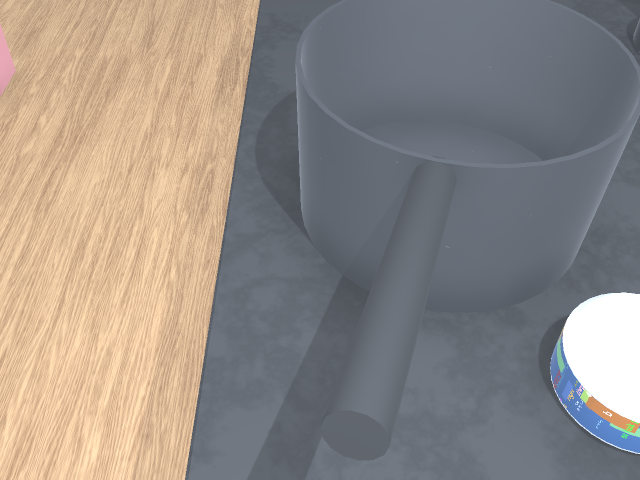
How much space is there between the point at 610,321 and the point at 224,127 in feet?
4.656

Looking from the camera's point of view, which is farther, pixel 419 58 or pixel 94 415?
pixel 94 415

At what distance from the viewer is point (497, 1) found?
0.477 meters

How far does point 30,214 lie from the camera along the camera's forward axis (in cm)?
147.5

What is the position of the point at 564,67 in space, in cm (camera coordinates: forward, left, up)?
(47.2, -16.5, 11.7)

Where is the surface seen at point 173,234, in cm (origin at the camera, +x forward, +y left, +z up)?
(144.1, 30.2, 1.1)

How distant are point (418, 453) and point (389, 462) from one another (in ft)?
0.052

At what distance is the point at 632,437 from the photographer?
34.6 cm

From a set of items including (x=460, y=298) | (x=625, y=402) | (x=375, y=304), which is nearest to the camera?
(x=375, y=304)

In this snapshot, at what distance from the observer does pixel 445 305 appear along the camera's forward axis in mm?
417

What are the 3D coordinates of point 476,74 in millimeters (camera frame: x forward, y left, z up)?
(518, -116, 123)

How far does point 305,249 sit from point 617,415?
209 mm

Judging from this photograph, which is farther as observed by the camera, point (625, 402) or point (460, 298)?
point (460, 298)

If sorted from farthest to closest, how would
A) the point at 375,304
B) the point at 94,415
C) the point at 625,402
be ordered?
the point at 94,415 > the point at 625,402 > the point at 375,304

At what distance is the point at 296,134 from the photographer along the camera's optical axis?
543 mm

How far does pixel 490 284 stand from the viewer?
404 mm

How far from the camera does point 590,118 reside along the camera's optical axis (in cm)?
46.0

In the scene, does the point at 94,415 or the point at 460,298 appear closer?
the point at 460,298

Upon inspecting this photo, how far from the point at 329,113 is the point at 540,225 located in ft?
0.420

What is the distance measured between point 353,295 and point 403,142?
0.155m

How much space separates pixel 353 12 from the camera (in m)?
0.465

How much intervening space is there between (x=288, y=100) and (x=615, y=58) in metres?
0.255

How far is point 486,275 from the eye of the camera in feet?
1.303
